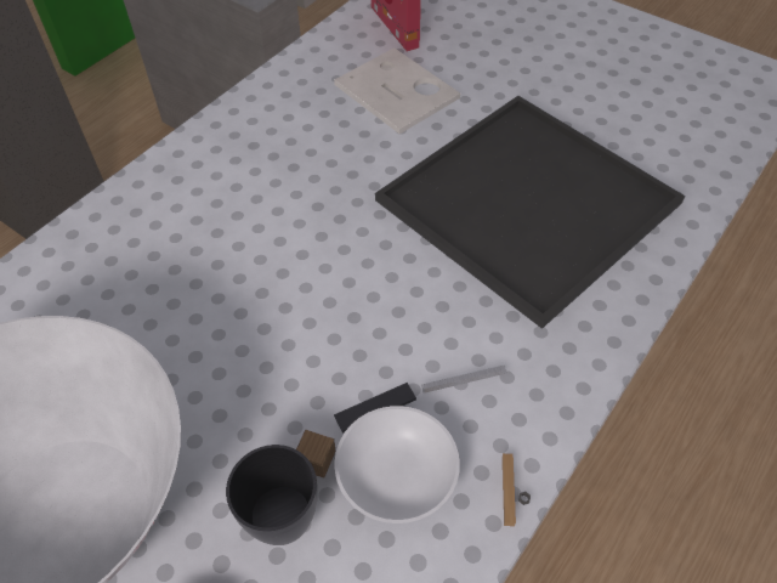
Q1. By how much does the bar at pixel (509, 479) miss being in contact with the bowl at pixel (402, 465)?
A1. 4.5 cm

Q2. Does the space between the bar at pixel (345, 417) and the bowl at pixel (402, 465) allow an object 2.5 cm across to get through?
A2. nope

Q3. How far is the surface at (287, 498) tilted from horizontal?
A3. 0°

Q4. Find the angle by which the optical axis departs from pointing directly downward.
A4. 37°

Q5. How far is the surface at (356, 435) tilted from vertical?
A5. 33°

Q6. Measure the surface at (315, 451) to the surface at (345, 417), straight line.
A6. 5.6 cm

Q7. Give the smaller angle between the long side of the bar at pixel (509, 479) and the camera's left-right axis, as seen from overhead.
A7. 86°

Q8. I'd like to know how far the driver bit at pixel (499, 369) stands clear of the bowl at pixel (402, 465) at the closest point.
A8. 3.9 cm

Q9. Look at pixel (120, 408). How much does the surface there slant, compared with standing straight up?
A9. 25°

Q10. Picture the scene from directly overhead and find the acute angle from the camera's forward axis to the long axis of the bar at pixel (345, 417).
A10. 64°

